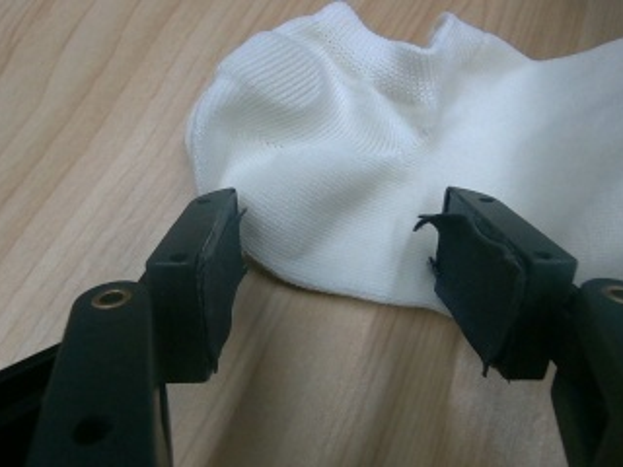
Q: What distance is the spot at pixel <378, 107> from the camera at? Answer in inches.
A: 4.1 inches from the camera.
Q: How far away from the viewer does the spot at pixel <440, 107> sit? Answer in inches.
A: 4.2 inches.
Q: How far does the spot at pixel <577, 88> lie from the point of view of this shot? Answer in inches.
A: It's 4.2 inches away.
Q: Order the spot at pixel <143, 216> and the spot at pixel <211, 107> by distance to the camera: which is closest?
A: The spot at pixel <211, 107> is closest.
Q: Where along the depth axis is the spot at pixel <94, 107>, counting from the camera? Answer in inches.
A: Depth: 5.2 inches.
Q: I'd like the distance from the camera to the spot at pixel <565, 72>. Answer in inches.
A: It's 4.4 inches away.
